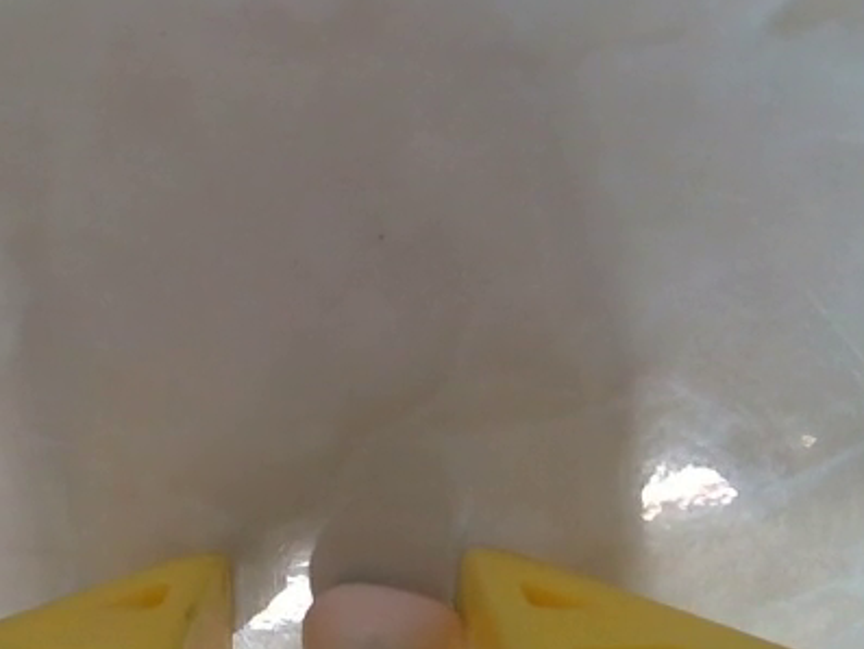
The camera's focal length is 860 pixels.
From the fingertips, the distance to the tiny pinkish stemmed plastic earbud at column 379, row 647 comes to 0.8 centimeters.
